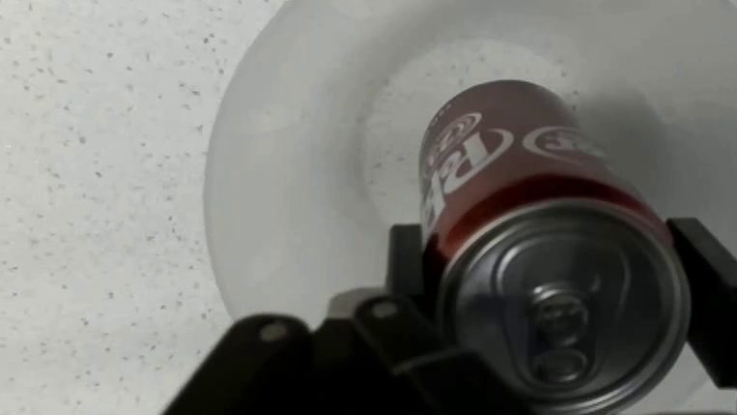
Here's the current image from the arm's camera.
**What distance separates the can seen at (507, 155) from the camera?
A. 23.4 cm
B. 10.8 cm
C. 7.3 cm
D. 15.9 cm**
D

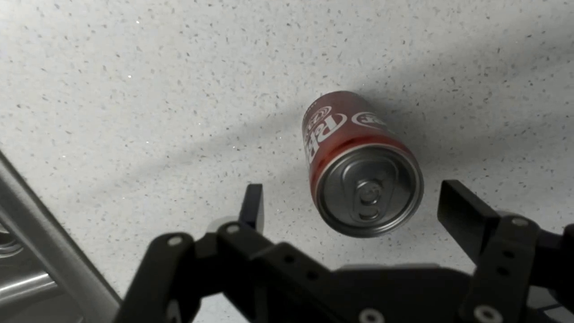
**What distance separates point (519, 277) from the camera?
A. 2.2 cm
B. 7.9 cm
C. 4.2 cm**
B

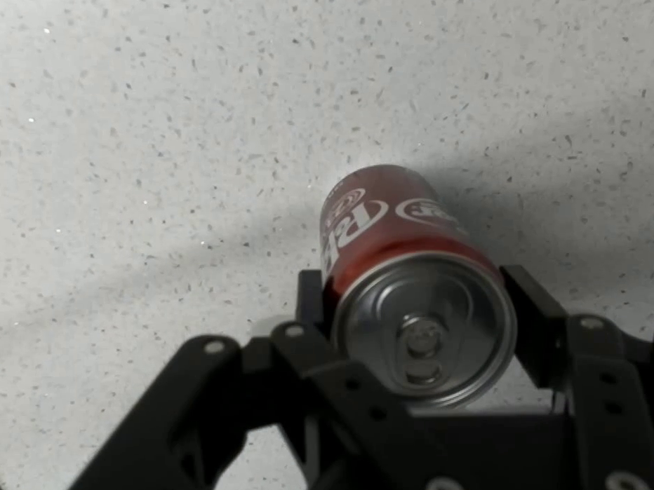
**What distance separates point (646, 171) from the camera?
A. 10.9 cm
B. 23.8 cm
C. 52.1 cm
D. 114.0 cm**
B

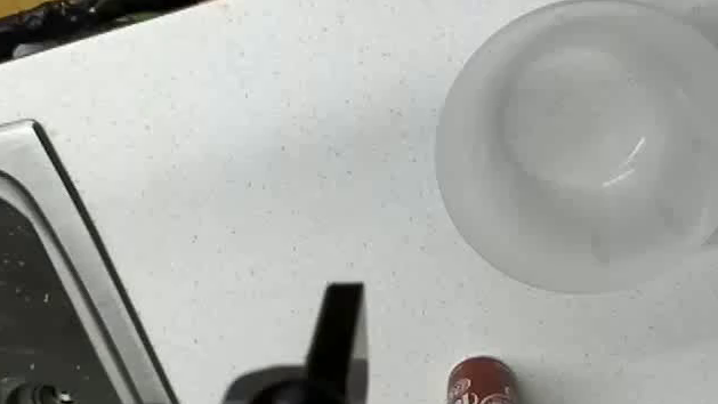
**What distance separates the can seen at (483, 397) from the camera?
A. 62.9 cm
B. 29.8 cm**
A

